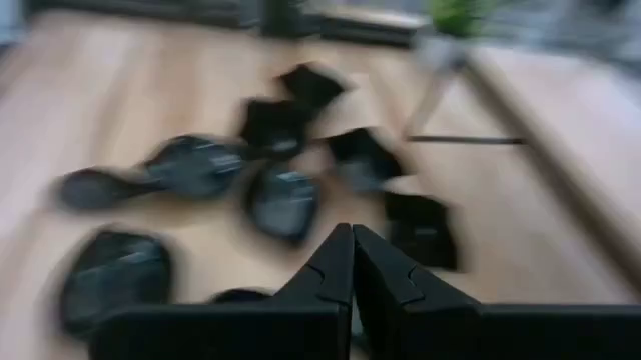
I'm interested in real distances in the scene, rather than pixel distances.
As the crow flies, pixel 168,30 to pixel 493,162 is 56.5 cm.
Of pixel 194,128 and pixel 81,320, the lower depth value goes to pixel 81,320.
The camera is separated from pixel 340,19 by 65.7 cm.
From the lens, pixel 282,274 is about 30.0 cm away.
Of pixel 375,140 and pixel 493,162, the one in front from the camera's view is pixel 375,140.
